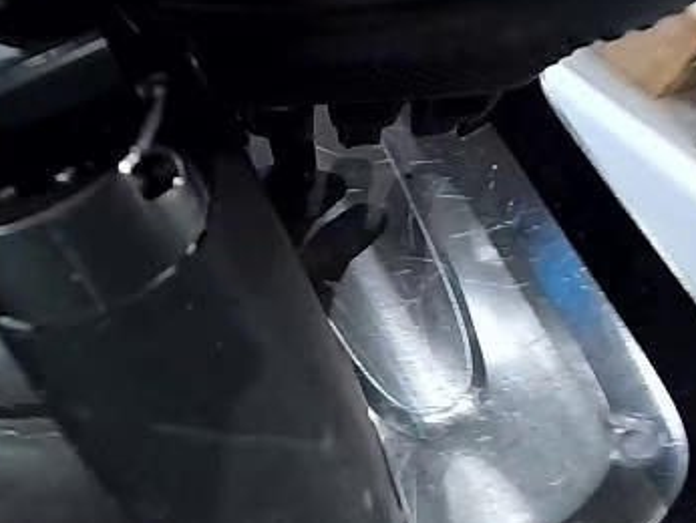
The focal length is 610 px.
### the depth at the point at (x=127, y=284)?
~6 centimeters.

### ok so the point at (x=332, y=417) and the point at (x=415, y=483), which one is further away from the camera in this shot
The point at (x=415, y=483).

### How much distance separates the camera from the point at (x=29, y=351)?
~6 centimeters.

